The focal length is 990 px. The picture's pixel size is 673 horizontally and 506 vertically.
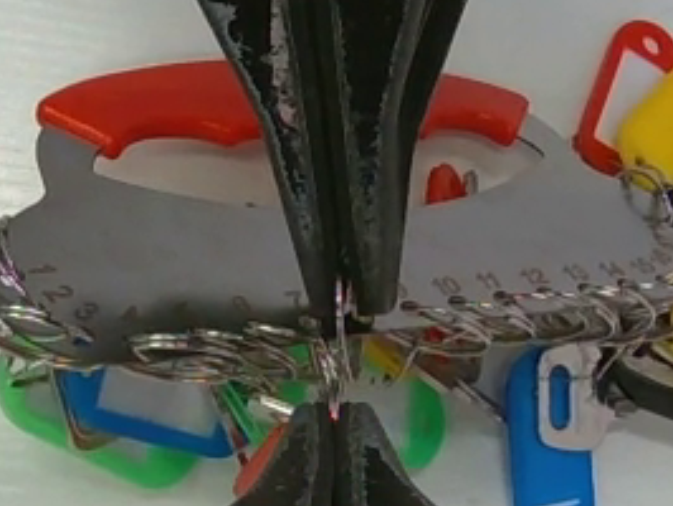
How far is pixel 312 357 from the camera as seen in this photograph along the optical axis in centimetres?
16.2

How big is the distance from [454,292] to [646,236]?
0.05 metres

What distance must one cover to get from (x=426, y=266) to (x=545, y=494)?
69 millimetres

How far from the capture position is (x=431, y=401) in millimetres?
225

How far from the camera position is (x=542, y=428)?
21.7 cm

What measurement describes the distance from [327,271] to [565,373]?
86 millimetres

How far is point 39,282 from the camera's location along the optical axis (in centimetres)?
16.0

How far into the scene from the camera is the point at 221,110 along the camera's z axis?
8.66 inches

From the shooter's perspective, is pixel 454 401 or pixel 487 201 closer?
pixel 487 201

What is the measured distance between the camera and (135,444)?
0.21m

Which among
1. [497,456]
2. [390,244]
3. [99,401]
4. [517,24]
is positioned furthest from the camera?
[517,24]

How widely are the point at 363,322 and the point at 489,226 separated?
4.4cm

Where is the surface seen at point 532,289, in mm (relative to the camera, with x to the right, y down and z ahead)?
(37, 7, 186)

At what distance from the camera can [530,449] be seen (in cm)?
21.8

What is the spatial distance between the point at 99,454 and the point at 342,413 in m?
0.09

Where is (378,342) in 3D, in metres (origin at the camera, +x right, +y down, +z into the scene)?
(0.008, 0.017, 0.181)

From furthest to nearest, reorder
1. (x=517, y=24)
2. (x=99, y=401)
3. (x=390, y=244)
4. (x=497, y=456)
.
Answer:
(x=517, y=24), (x=497, y=456), (x=99, y=401), (x=390, y=244)

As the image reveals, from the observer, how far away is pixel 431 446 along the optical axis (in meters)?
0.22

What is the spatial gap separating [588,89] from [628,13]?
27 millimetres

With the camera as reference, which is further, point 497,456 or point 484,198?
point 497,456

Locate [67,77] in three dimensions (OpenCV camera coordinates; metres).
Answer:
(-0.061, -0.040, 0.229)

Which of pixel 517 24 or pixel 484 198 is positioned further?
pixel 517 24

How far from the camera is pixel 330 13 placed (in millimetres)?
125
